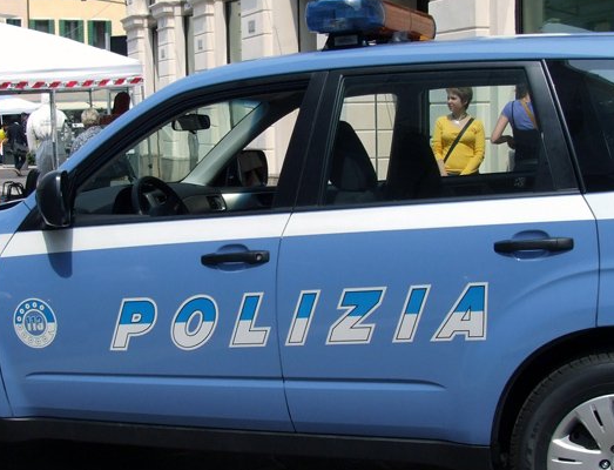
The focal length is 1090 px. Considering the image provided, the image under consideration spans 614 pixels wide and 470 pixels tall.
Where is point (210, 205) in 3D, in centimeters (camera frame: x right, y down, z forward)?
(-39, -12, 449)

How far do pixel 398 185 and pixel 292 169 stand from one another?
1.37 feet

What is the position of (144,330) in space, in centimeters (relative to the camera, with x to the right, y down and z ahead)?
(-62, 36, 421)

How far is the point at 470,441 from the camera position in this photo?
3.84 m

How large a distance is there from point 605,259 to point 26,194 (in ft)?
8.52

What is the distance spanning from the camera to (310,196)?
13.3ft

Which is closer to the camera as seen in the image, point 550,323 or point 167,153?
point 550,323

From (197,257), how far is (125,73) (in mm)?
9906

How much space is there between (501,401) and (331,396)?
0.62m

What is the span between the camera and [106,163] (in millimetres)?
4393

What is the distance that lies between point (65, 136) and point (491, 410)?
15.0 metres

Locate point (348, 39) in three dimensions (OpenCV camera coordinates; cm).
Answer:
(17, -81, 447)

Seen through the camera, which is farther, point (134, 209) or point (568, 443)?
point (134, 209)

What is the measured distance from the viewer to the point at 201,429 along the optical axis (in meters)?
4.21

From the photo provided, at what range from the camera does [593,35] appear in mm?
3939

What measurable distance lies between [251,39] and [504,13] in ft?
23.2

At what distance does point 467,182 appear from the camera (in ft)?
12.7

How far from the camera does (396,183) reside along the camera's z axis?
396cm

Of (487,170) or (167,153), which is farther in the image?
(167,153)

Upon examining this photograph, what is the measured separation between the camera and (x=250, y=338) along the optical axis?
4.05 meters

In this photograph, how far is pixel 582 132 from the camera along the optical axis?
3781 millimetres
